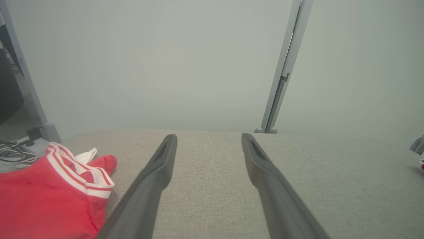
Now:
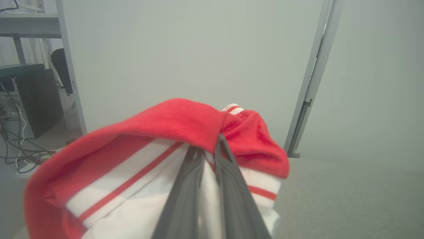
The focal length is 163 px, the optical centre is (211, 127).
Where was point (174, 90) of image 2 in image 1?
[142, 65]
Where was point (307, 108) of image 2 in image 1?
[284, 83]
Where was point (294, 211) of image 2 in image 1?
hidden
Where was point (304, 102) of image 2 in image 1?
[281, 77]
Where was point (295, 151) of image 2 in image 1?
[272, 128]
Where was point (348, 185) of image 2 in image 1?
[322, 156]
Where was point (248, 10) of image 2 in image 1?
out of view
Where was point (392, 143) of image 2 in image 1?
[362, 117]
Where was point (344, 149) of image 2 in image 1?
[318, 124]
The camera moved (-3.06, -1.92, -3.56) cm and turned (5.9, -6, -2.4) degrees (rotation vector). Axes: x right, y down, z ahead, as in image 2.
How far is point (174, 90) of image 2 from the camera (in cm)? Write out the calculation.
Match in image 1: (142, 65)
Lens distortion: small
With the camera's turn undone = (142, 65) rotated by (-5.9, 6, 2.4) degrees = (165, 83)
Disparity in x = 165 - 174 = -9 px, too small to triangulate
Estimated depth ≈ 70.3 cm
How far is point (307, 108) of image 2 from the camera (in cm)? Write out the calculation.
Match in image 1: (284, 83)
Lens distortion: small
With the camera's turn undone = (284, 83) rotated by (-5.9, 6, 2.4) degrees = (305, 102)
Disparity in y = 102 - 108 = -6 px, too small to triangulate
Estimated depth ≈ 72.5 cm
